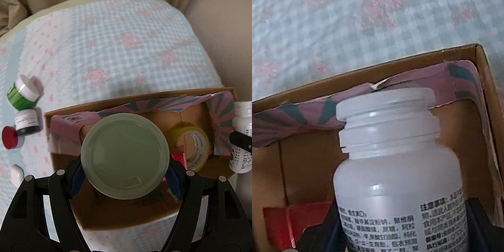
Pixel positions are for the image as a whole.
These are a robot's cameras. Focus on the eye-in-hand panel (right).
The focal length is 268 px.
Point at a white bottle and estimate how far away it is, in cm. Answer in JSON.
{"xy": [404, 231], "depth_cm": 8.4}
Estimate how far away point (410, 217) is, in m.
0.084
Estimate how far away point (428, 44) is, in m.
0.244
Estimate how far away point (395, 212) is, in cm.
8.4
